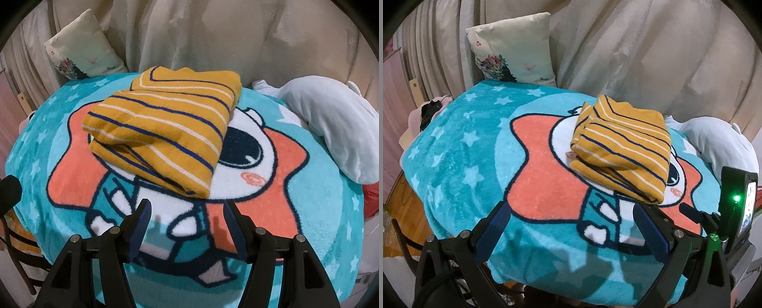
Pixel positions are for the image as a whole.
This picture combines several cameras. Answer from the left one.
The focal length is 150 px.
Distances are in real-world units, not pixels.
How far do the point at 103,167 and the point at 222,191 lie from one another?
18.3 cm

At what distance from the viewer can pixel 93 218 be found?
0.531 ft

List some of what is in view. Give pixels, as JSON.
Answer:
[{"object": "pale blue plush pillow", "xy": [331, 132]}]

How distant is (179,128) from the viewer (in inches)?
6.42

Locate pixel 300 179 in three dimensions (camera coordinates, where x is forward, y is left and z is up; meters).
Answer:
(0.195, -0.194, -0.028)

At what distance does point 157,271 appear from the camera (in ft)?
0.441

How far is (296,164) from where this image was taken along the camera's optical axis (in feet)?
0.696

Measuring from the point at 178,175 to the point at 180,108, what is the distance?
0.274ft

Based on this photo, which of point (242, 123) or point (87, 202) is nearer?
point (87, 202)

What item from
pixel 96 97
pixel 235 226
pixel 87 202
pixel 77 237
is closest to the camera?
pixel 77 237

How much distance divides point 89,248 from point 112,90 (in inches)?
15.36

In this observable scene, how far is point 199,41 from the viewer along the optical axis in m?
0.286

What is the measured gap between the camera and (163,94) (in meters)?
0.194

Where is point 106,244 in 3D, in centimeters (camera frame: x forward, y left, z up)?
(6.1, 4.4, -4.4)

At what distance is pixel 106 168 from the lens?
0.203 m

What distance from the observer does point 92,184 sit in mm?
188

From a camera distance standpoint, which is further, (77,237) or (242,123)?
(242,123)

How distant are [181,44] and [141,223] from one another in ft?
1.396
